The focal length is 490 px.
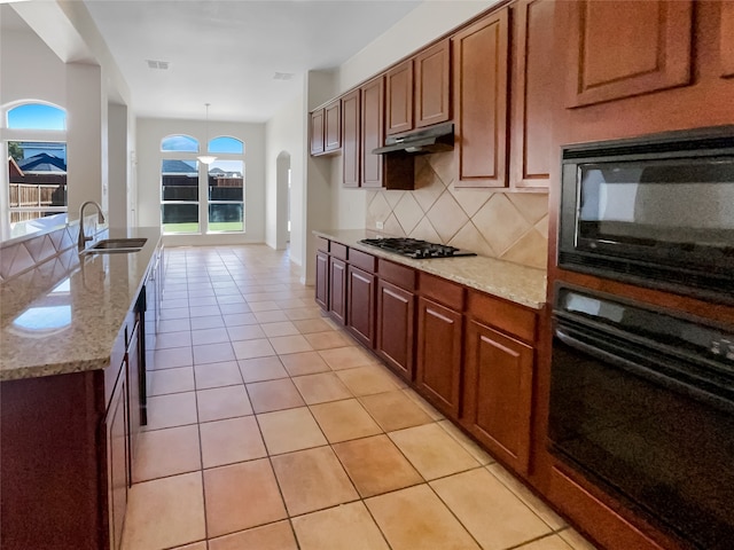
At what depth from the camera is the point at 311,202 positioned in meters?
6.52

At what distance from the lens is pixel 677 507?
1.44m

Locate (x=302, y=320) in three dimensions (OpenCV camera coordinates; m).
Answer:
(-0.66, 0.46, 4.95)

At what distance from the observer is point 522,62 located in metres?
2.45

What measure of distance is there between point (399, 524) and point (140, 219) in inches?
412

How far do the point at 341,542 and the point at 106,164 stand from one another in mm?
4578

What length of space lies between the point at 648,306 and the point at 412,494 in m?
1.28

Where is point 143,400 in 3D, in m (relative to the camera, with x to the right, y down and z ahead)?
(-1.20, 0.67, 2.63)

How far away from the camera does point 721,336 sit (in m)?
1.27

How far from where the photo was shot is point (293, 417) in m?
2.85

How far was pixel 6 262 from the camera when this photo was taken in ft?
7.14

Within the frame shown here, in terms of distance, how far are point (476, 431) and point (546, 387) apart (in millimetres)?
624

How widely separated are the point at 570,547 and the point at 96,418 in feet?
5.57

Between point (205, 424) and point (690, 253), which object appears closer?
point (690, 253)

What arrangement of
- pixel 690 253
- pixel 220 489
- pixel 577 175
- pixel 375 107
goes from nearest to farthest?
pixel 690 253 → pixel 577 175 → pixel 220 489 → pixel 375 107

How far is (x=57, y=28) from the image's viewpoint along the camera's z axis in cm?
375

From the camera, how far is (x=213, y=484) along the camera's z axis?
220cm

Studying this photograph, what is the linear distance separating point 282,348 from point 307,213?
9.35 ft

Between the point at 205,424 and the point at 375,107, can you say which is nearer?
the point at 205,424

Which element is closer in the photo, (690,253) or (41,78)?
(690,253)

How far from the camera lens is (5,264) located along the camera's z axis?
2.17 meters

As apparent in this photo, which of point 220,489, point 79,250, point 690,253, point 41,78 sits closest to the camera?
point 690,253

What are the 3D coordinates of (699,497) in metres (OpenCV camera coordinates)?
(0.93, 0.63, 1.37)
